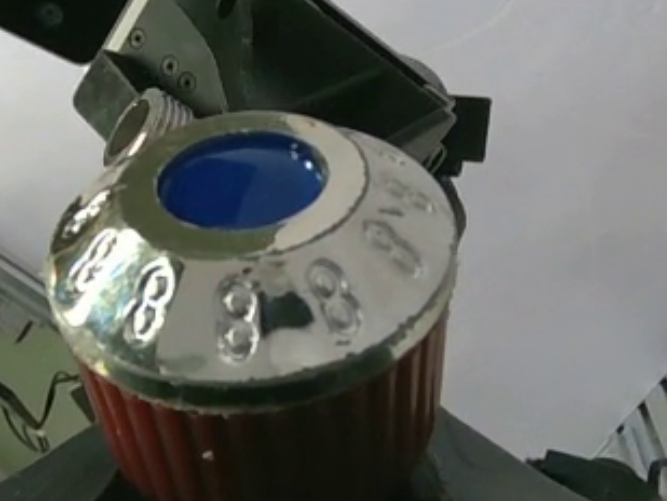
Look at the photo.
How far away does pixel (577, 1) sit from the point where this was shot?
26.8 inches.

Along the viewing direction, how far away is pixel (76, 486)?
3.2 inches.

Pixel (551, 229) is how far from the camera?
29.3 inches.

